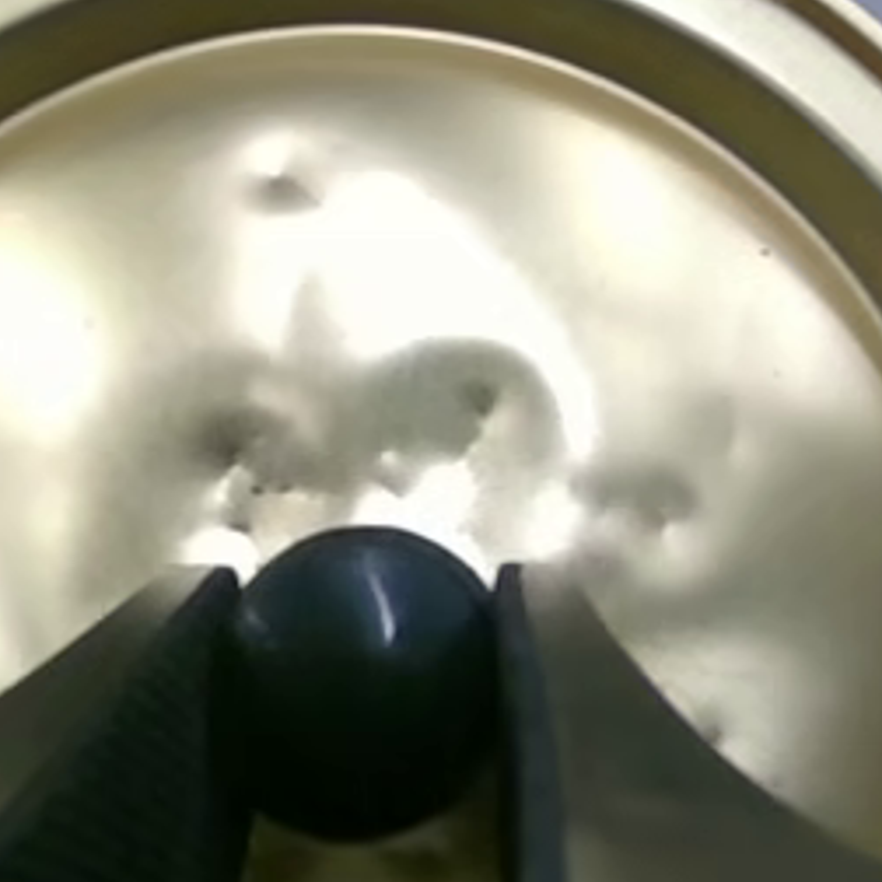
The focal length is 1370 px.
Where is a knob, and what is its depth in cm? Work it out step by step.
Pixel: (362, 652)
Endpoints: (357, 526), (374, 837)
Size in pixels = √((374 − 357)² + (837 − 526)²) = 311 px
True size ≈ 2.7 cm
Distance from the camera = focal length × true size / size in pixels = 1370 × 2.7 / 311 = 11.9 cm
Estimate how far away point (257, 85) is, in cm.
15.3
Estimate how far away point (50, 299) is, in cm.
14.4
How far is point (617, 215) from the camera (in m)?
0.15
